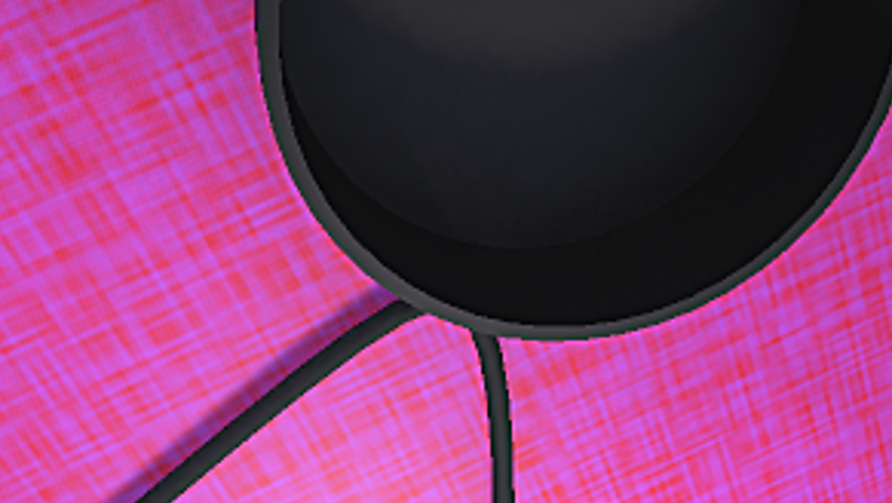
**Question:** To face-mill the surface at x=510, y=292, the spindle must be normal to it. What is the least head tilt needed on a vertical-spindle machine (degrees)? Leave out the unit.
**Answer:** 88

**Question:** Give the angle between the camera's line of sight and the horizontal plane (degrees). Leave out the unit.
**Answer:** 62

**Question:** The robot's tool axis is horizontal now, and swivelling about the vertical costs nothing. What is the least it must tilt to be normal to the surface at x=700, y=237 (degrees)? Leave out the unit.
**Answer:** 3

